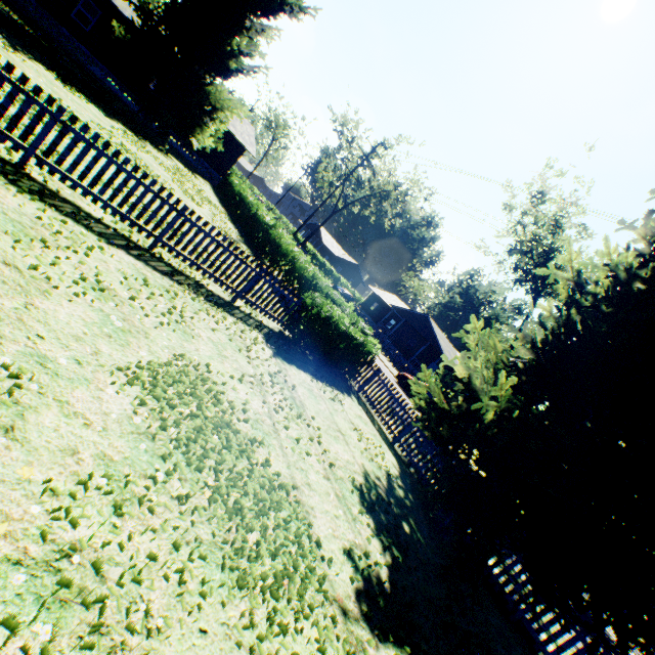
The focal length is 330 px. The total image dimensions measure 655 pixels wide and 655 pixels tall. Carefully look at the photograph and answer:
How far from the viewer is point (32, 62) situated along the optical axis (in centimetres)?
1269

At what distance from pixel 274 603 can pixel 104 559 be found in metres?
1.76

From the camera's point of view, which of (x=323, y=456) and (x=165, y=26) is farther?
(x=165, y=26)

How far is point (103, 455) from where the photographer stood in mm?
3127

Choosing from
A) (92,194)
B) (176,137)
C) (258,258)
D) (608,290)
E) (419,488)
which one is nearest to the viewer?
(92,194)

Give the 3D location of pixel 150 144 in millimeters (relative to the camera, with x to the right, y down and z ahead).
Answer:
(-10427, -10790, 19344)

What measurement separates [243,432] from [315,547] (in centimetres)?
187

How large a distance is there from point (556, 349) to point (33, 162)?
1186 centimetres

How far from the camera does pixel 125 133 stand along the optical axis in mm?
16188

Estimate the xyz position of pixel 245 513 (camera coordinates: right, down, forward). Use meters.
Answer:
(-0.96, 2.16, 3.80)

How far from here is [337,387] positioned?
36.7ft

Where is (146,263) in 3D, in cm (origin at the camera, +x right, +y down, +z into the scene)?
(-388, -138, 704)

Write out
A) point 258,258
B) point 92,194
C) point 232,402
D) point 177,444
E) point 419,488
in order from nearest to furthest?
point 177,444
point 232,402
point 92,194
point 419,488
point 258,258

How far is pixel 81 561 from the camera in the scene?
2.40 metres

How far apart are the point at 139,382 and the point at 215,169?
100ft

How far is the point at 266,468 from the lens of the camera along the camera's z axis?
4848mm

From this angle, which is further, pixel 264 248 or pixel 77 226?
pixel 264 248

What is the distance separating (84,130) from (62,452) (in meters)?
6.21

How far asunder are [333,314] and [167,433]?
729 centimetres

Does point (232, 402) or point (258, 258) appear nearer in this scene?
point (232, 402)

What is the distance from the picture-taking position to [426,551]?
6.93 m

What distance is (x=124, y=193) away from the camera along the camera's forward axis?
936 cm

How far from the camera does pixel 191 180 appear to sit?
21.8m
